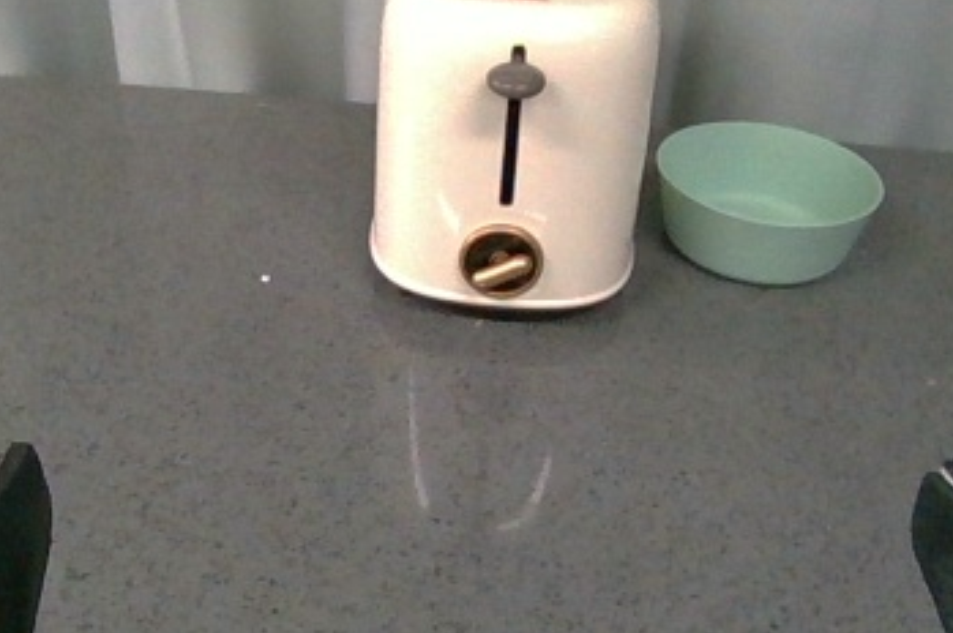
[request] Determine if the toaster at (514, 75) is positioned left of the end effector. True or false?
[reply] false
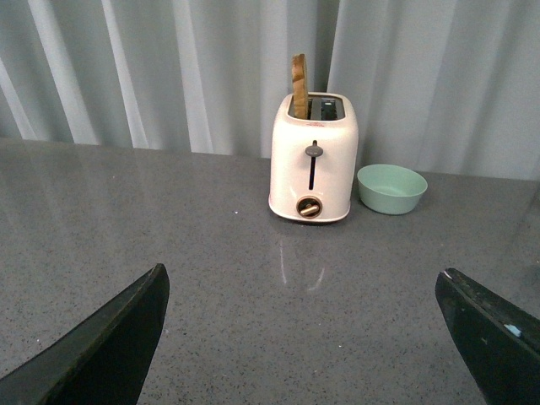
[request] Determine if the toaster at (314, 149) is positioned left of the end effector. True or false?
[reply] false
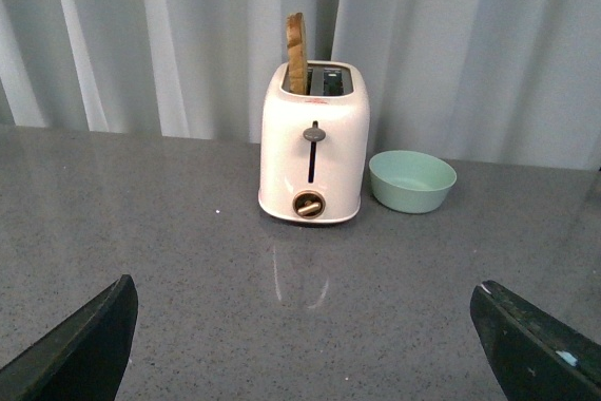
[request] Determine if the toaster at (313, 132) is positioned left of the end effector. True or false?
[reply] false
